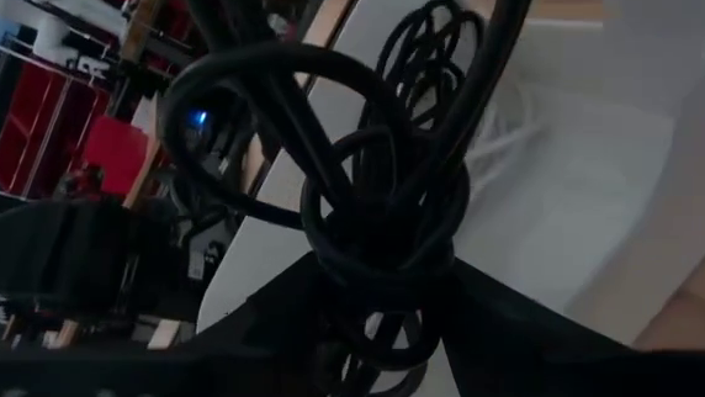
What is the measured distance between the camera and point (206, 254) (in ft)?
1.136

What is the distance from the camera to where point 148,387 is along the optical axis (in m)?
0.033

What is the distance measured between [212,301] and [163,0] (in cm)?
177.6

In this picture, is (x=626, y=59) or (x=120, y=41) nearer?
(x=626, y=59)

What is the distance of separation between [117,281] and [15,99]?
4.073 metres

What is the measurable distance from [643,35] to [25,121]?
172.37 inches

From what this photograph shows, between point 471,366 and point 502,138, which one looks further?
point 502,138

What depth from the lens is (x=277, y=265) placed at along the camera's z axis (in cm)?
21.2

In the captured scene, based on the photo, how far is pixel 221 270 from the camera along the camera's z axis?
0.669ft

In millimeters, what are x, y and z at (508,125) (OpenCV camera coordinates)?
(70, -33, 179)

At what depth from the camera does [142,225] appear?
32.1cm

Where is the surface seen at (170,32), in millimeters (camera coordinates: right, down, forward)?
(-768, -700, 1676)

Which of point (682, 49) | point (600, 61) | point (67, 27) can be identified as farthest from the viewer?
point (67, 27)

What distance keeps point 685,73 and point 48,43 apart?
1.949m

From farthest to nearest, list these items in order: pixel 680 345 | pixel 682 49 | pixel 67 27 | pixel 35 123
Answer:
1. pixel 35 123
2. pixel 67 27
3. pixel 682 49
4. pixel 680 345

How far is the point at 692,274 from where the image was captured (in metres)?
0.116

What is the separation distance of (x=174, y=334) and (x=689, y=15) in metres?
0.447

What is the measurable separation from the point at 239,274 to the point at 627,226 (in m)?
0.171

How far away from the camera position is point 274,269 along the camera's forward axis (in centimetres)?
21.2

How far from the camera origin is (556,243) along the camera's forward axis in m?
0.148

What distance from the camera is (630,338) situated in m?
0.122

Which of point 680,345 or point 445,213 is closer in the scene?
point 445,213

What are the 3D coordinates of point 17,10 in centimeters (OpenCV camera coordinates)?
(-124.4, -69.9, 146.8)
